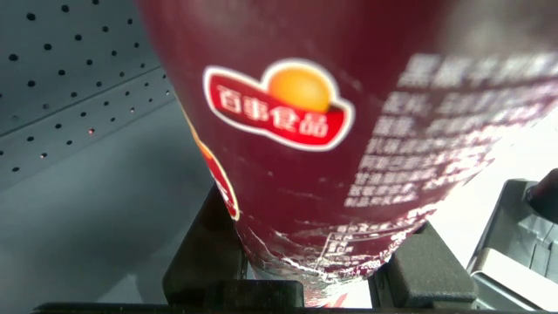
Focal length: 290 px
Operator: Report the depth value at pixel (35, 68). Roughly is fine.
Robot: 24 centimetres
Operator: Report the depth value at pixel (557, 178). Roughly is fine.
Robot: 40 centimetres
Operator: Report the depth value at pixel (45, 208). Roughly is fine.
Robot: 25 centimetres
Operator: Report the depth value at pixel (88, 126). Roughly is fine.
Robot: 30 centimetres
Operator: Report the depth value at pixel (56, 92). Roughly is fine.
Robot: 26 centimetres
Operator: Report the depth value at pixel (162, 170). Roughly is fine.
Robot: 30 centimetres
Operator: I want to know how far pixel (162, 170) is from pixel (45, 208). Roughly is fine.
Robot: 10 centimetres
Operator: I'd like the distance from the camera to pixel (502, 257). Roughly is fine.
Robot: 38 centimetres
